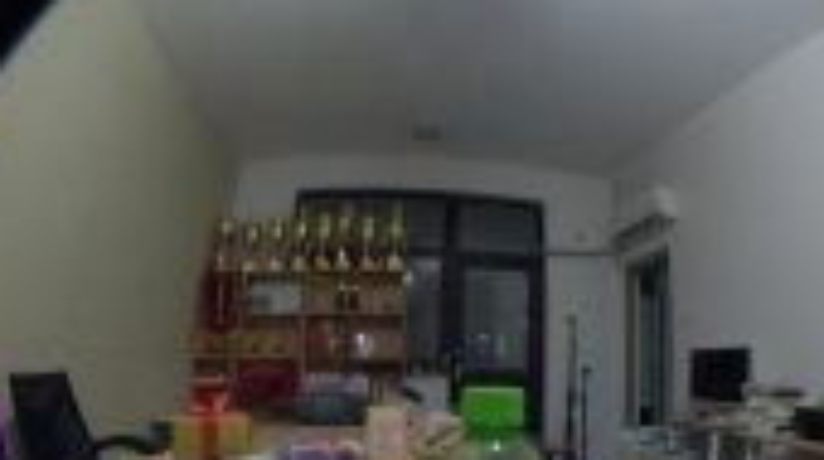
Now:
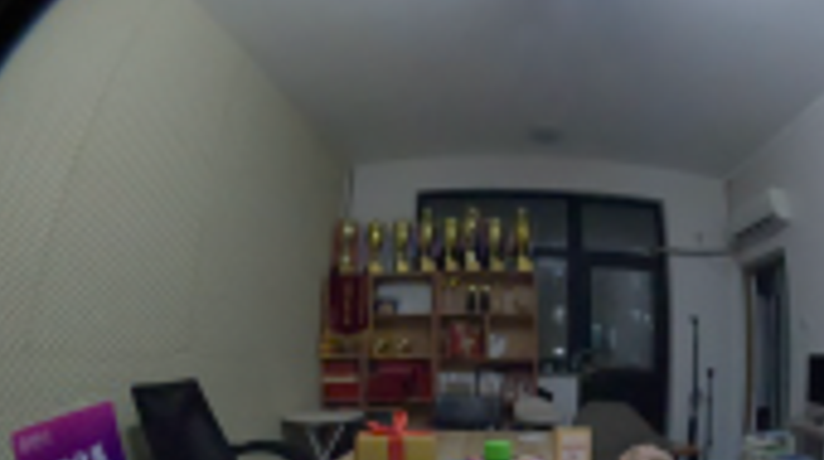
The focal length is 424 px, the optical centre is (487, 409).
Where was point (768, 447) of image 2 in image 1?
[644, 442]
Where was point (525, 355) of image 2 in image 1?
[393, 355]
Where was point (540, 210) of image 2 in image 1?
[417, 210]
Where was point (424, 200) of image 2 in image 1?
[303, 199]
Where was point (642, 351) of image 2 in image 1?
[516, 351]
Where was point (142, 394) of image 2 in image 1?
[18, 385]
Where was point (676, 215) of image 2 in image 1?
[556, 216]
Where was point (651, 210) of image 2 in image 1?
[532, 211]
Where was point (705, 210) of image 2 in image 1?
[588, 212]
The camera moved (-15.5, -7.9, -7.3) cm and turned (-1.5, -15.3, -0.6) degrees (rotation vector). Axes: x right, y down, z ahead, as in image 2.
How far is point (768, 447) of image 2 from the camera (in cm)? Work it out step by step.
In image 1: (644, 442)
Lens distortion: too large to triangulate
Estimated depth ≈ 207.0 cm
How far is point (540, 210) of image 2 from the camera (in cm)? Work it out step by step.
In image 1: (417, 210)
Lens distortion: too large to triangulate
Estimated depth ≈ 347.4 cm
